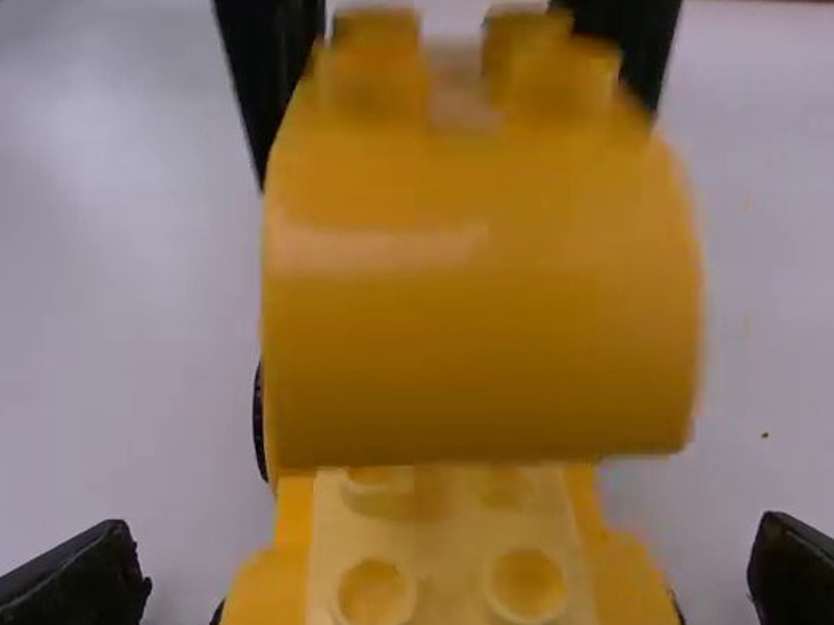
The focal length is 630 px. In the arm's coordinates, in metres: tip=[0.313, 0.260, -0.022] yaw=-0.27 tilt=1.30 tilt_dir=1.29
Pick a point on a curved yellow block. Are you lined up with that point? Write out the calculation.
Curved yellow block: at (472, 299)
Spot straight below the gripper: (445, 552)
Offset right in the picture: about 0.000 m
Offset up in the picture: about -0.011 m (measured in the arm's xy plane; from this camera angle, the point appears above the landing spot)
Picture right, in the arm's axes = (cos(yaw), sin(yaw)) = (cos(-0.27), sin(-0.27)) = (0.964, -0.267)
Picture up, in the arm's axes = (-sin(yaw), cos(yaw)) = (0.267, 0.964)
Move = offset right * picture right + offset up * picture up = 0.000 * (0.964, -0.267) + (-0.011) * (0.267, 0.964) = (-0.003, -0.011) m
New position = tip + move = (0.313, 0.260) + (-0.003, -0.011) = (0.310, 0.249) m
Length of the move = sqrt((-0.003)^2 + (-0.011)^2) = 0.011 m
Lined up (within 0.02 m)? 0.011 < 0.02, so yes
